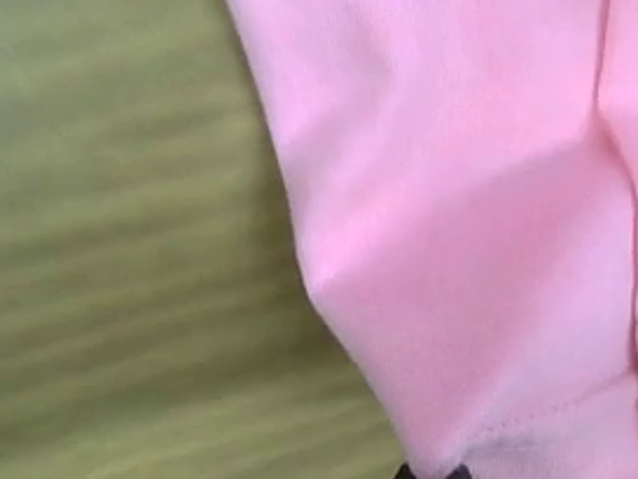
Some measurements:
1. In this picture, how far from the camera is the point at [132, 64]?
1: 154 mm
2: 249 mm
1
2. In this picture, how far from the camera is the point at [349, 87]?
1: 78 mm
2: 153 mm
2
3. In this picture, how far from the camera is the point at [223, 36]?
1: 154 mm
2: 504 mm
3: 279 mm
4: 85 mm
1
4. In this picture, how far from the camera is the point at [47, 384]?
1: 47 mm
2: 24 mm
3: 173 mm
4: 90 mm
3
